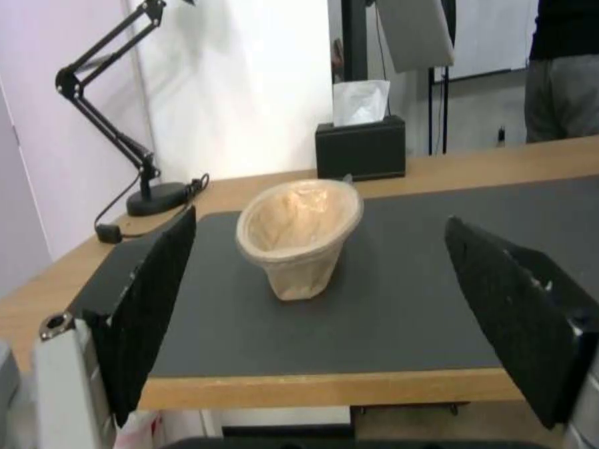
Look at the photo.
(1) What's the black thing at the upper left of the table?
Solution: It's a desk lamp with a jointed arm and a round base.
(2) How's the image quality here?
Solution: The scene is brightly lit, but the image is a bit soft and low-res.
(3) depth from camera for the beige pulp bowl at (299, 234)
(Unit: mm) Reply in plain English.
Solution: 460 millimetres, roughly.
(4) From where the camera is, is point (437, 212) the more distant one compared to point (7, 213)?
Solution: No.
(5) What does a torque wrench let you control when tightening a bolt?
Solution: The amount of torque applied.
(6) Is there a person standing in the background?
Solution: Yes, someone in dark clothing is partly visible standing behind the table.
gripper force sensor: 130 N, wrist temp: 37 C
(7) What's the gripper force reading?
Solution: The gripper force reads 130 N.
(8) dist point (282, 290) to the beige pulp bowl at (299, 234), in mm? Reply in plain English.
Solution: About 104 millimetres, straight-line.
